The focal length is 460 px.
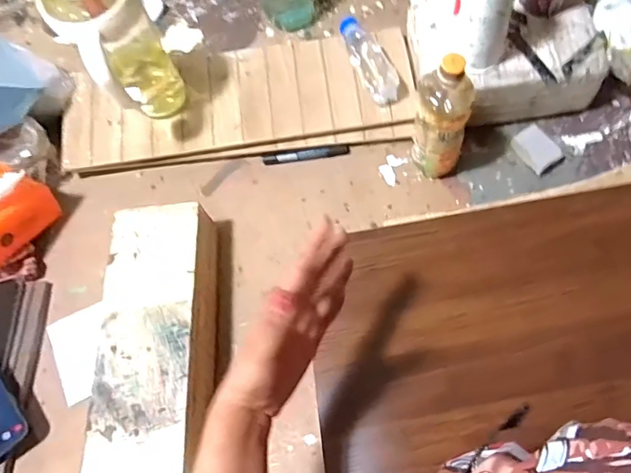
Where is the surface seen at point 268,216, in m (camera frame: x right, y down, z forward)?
(-0.064, -0.026, 0.712)

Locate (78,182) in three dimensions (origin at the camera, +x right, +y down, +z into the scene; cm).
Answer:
(-34.9, -7.6, 78.5)

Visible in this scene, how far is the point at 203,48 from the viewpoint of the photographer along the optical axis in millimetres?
867

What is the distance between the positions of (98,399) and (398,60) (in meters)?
0.632

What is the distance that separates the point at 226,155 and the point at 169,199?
10.8 centimetres

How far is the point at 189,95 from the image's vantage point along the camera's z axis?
0.782 m

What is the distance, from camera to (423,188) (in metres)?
0.687

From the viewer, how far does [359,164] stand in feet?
2.366

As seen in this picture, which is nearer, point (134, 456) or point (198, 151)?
point (134, 456)

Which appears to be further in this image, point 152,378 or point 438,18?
point 438,18

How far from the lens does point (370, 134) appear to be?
2.362 ft

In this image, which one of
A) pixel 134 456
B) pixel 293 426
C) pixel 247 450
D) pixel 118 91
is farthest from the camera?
pixel 118 91

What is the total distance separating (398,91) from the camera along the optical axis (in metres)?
0.733

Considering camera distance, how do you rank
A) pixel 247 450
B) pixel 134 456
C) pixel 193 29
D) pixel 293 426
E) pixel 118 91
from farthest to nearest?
pixel 193 29, pixel 118 91, pixel 293 426, pixel 134 456, pixel 247 450

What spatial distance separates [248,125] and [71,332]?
38.6 centimetres

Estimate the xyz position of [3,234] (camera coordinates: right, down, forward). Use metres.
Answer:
(-0.403, 0.003, 0.695)

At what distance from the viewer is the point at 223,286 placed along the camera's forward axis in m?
0.669

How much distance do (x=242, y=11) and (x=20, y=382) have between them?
680mm

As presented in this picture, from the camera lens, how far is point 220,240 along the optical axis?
704 mm

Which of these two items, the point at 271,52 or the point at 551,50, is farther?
the point at 271,52

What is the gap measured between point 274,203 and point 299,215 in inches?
1.79

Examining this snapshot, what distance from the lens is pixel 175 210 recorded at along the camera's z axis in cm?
63.9

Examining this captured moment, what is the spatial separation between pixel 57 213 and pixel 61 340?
192mm
